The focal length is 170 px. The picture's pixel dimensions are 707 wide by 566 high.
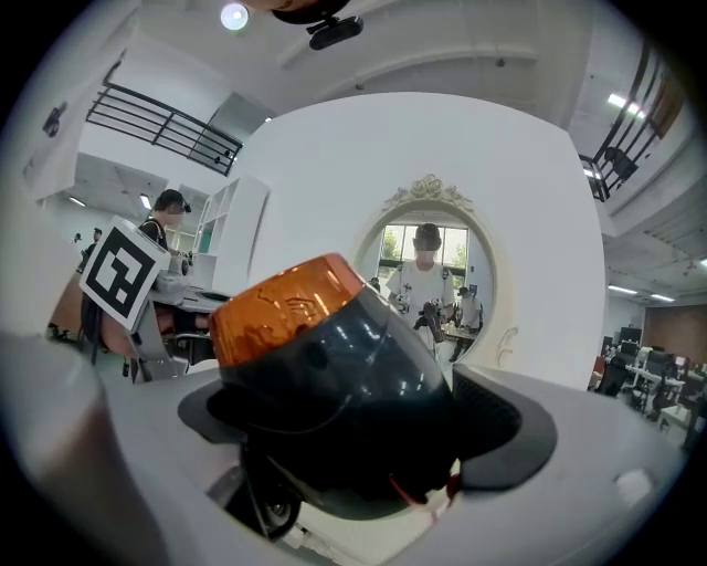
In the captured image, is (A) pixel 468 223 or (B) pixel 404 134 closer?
(A) pixel 468 223

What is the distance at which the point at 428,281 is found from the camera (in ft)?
1.65

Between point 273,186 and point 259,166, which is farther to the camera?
point 259,166

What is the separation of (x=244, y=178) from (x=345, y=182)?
0.91 meters

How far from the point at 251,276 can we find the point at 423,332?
118.7 centimetres

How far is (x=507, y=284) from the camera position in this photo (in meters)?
0.36

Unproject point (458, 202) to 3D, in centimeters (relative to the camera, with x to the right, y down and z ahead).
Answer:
(32.3, -24.4, 43.1)

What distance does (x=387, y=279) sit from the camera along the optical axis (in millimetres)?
563

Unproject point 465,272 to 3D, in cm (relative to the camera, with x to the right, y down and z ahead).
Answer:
(34.0, -3.1, 44.8)

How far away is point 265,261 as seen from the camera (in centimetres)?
103.8

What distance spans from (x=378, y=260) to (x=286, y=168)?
1116mm

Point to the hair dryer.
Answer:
(331, 365)

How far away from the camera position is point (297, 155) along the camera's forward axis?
1022 mm

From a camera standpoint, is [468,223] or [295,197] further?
[295,197]

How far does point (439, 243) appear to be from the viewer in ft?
1.62

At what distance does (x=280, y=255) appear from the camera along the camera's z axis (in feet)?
3.12

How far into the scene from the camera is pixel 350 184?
668 millimetres

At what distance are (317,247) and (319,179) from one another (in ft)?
1.30
